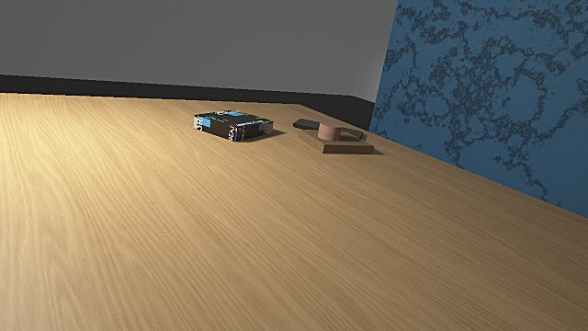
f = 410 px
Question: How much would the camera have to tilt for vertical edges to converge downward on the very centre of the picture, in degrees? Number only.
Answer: 72

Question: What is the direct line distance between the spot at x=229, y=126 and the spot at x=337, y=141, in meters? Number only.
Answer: 0.200

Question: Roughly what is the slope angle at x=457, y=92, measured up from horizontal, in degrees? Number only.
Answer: 90

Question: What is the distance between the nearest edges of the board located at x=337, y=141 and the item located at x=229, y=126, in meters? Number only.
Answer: 0.052

